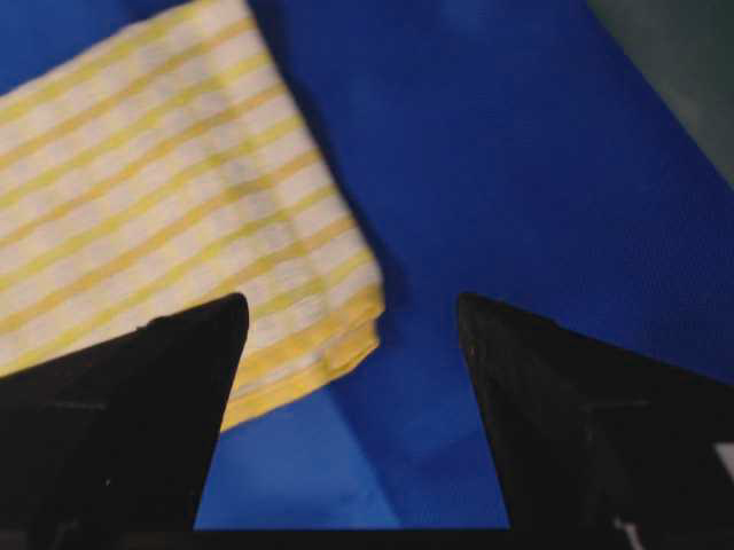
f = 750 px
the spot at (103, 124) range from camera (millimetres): 264
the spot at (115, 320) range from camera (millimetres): 245
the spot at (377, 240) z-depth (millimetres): 251
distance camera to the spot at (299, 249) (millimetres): 249
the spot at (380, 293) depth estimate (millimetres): 246
